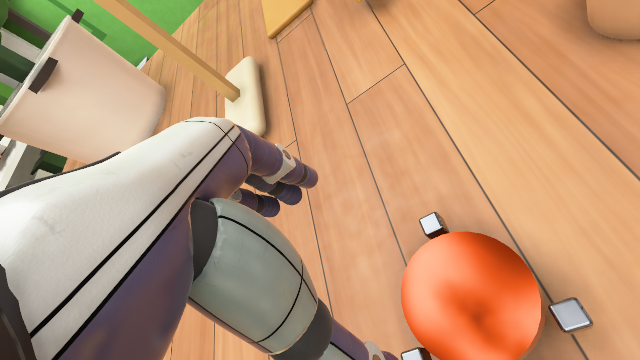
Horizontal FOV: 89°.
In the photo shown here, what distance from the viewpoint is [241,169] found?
0.11m

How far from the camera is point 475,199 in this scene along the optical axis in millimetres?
354

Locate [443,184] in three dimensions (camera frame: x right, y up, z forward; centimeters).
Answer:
(14.5, -0.5, 38.4)

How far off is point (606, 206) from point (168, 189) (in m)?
0.35

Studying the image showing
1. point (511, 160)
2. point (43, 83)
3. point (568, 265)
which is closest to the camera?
point (568, 265)

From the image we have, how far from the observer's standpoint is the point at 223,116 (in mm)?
799

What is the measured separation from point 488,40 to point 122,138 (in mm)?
1007

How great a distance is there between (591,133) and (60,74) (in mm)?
1108

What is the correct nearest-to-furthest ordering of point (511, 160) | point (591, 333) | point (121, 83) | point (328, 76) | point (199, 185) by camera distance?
point (199, 185) → point (591, 333) → point (511, 160) → point (328, 76) → point (121, 83)

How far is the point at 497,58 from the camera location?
0.41 meters

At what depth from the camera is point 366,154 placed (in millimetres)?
474

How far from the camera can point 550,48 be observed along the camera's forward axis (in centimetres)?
37.4

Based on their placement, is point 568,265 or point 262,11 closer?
point 568,265

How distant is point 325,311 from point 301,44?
70.1 cm

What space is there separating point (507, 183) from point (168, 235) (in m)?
0.36

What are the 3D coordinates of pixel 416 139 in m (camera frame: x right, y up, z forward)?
(0.128, 0.054, 0.432)

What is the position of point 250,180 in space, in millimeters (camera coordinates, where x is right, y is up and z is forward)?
(-39, 0, 185)

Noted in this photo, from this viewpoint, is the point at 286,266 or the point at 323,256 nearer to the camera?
the point at 286,266

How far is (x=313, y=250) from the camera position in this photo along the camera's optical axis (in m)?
0.46

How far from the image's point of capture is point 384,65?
20.81 inches

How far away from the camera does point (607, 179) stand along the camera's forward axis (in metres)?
0.29

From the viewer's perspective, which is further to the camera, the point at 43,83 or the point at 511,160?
the point at 43,83

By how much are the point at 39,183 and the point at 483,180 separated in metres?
0.38
